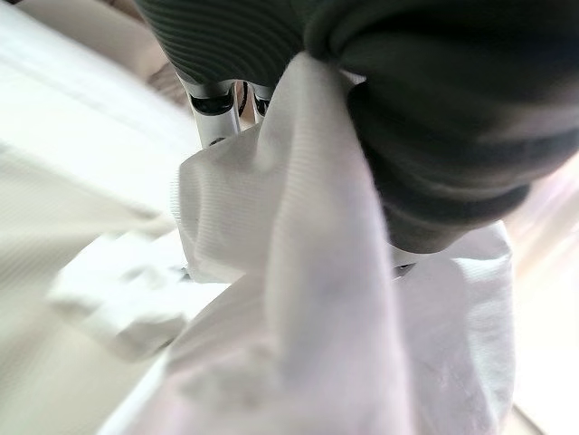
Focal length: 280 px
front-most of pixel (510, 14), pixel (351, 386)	Pixel (510, 14).
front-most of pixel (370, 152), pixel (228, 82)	Pixel (370, 152).
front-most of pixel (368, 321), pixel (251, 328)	Pixel (368, 321).
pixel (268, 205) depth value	7.8 cm.
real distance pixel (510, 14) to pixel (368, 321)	5.7 cm.
